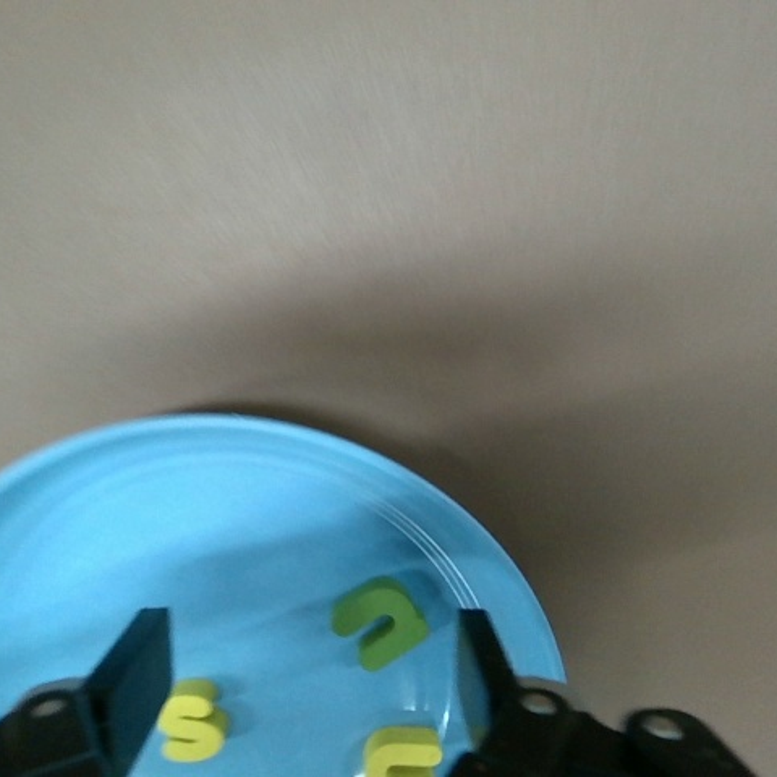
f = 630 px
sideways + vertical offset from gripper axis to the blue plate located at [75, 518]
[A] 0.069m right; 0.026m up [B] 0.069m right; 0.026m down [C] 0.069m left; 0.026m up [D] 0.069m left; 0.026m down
[C] 0.069m left; 0.026m up
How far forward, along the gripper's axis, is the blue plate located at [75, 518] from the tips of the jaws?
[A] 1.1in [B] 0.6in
[B] 0.6in
